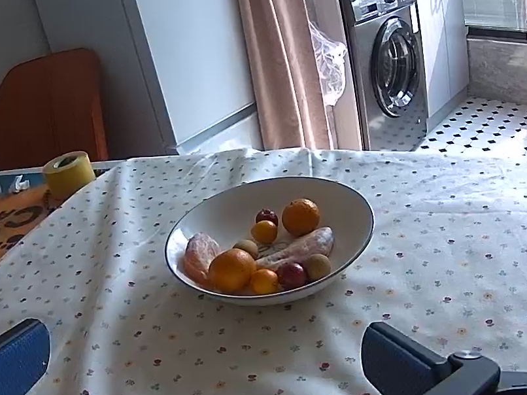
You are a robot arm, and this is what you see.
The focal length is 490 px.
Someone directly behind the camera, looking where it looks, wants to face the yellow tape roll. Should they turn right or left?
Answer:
left
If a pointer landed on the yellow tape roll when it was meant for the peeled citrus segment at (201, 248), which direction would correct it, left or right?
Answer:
right
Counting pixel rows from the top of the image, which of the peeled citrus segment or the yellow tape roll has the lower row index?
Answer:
the yellow tape roll
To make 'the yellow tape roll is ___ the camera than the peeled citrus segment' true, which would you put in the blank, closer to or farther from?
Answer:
farther from
